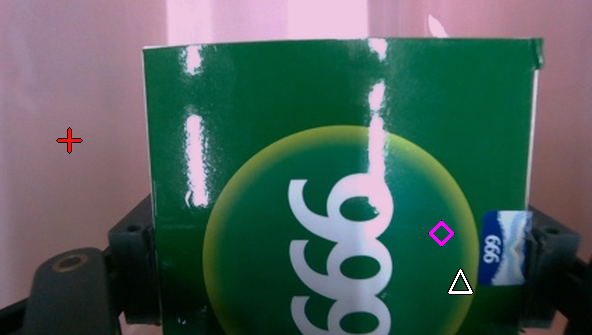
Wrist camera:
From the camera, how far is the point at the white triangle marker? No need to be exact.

3 inches

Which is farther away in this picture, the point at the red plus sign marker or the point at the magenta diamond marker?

The point at the red plus sign marker

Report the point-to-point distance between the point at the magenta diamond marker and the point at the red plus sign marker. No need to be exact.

8 inches

